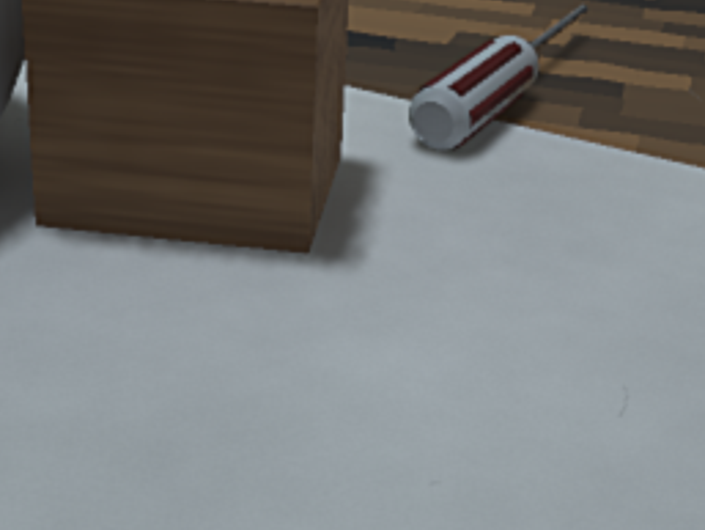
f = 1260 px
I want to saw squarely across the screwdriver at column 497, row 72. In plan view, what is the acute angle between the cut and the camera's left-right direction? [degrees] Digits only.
27
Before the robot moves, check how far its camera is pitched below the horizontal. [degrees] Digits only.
29
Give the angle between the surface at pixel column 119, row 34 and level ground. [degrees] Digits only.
90
